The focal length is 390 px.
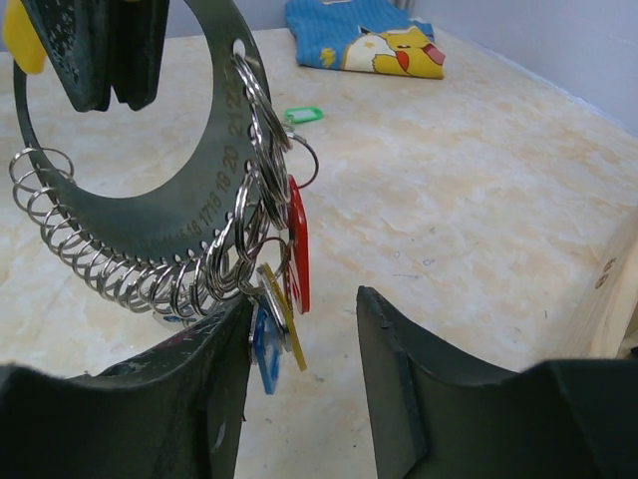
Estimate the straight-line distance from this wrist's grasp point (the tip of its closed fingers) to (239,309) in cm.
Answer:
3.6

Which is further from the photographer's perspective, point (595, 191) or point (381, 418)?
point (595, 191)

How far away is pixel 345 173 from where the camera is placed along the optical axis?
37.6cm

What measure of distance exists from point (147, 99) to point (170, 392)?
0.272ft

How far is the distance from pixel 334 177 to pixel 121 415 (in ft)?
1.102

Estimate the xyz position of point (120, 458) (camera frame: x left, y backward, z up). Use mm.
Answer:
(26, -51, -29)

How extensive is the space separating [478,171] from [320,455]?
1.037ft

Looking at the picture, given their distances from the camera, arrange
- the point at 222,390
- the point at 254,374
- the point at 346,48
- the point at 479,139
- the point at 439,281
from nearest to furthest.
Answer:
the point at 222,390 → the point at 254,374 → the point at 439,281 → the point at 479,139 → the point at 346,48

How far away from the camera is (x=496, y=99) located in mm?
523

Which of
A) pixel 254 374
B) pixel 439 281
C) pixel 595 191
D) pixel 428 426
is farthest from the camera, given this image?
pixel 595 191

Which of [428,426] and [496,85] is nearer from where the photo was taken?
[428,426]

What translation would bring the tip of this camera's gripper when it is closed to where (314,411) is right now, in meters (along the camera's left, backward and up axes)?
(-0.001, -0.070, -0.075)

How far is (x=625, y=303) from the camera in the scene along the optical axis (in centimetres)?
22.6

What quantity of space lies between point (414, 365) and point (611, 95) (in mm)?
607

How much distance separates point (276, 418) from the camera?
0.214 metres

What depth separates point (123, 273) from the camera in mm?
133

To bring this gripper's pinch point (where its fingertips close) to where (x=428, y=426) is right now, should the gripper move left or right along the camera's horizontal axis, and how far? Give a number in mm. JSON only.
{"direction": "right", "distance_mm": 22}

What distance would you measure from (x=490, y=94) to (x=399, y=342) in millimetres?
541

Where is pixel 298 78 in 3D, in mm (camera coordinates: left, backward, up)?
(27, -511, 216)

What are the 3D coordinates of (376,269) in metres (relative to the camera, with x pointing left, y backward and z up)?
(-0.043, -0.296, -0.020)

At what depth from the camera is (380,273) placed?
29.4cm

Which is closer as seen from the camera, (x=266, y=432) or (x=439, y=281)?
(x=266, y=432)

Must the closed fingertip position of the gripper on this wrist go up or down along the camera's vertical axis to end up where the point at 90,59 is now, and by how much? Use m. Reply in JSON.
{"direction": "up", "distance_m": 0.063}

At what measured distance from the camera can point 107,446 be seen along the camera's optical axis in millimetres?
48

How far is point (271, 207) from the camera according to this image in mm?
93

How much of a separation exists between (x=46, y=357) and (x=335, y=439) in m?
0.173

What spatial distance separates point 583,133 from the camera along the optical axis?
48.1 cm
